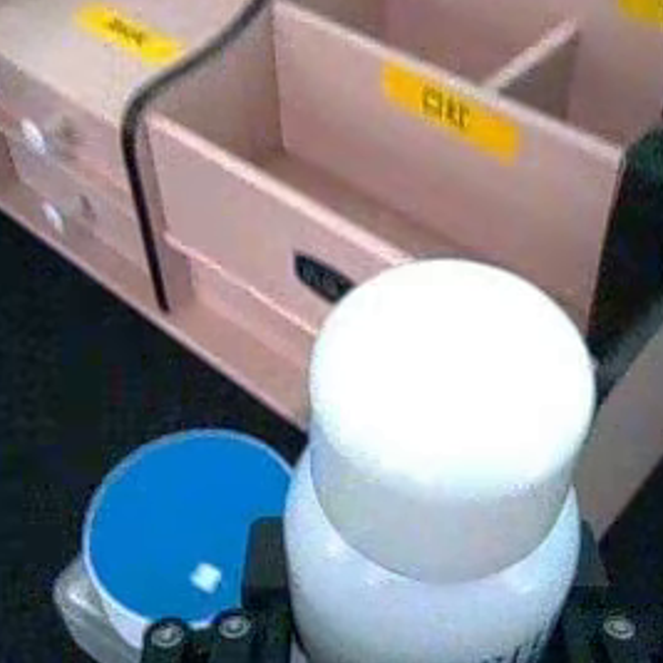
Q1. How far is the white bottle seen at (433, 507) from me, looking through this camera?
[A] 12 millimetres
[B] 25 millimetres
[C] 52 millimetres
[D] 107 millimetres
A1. D

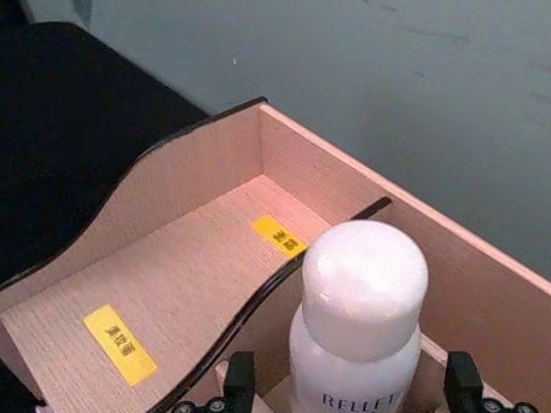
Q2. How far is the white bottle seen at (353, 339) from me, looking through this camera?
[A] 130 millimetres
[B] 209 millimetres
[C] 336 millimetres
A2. A

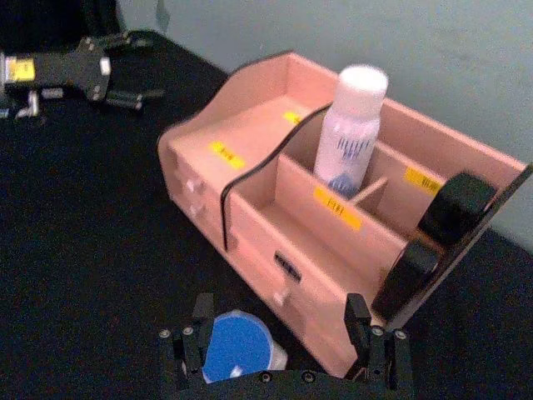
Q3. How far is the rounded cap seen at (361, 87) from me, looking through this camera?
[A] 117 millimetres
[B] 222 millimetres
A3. B

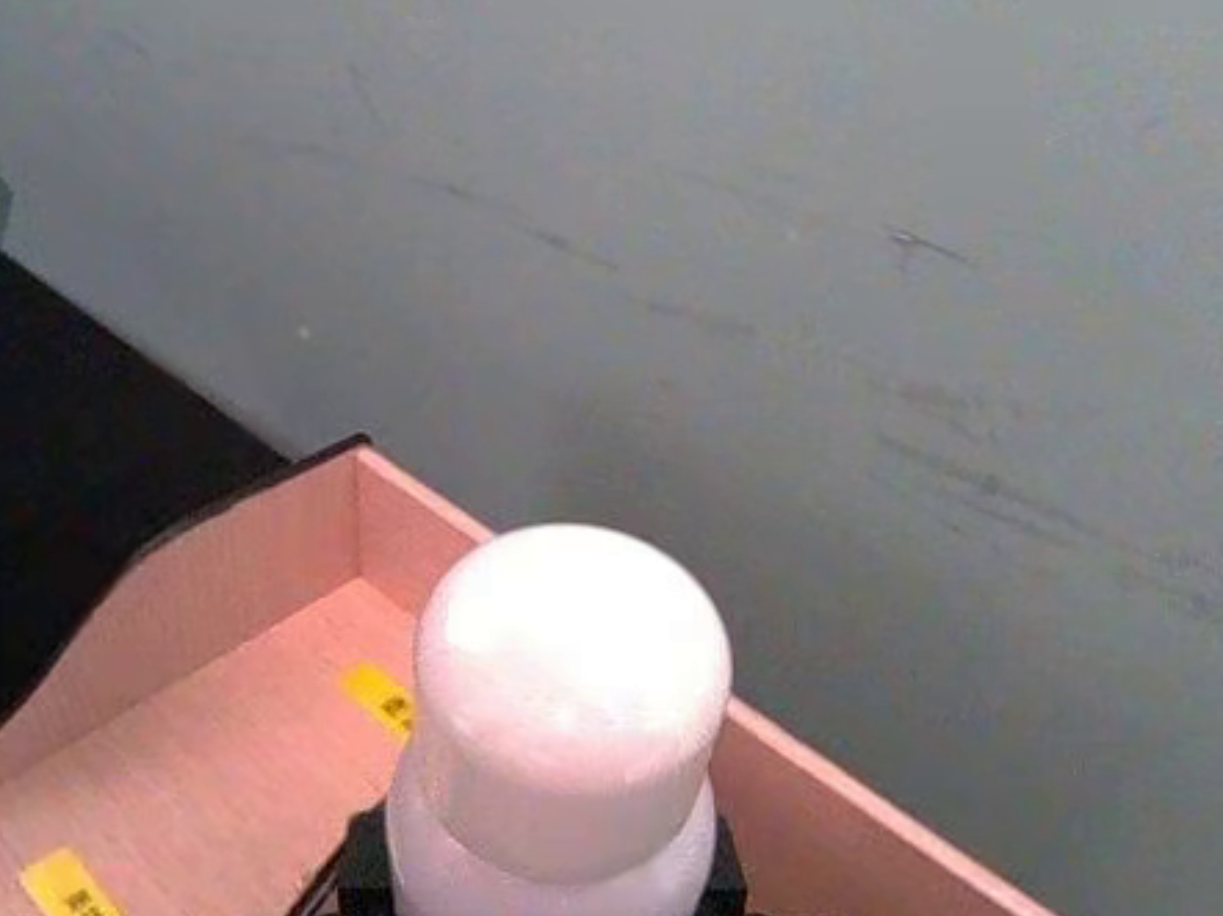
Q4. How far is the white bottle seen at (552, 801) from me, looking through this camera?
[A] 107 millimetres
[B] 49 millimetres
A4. A

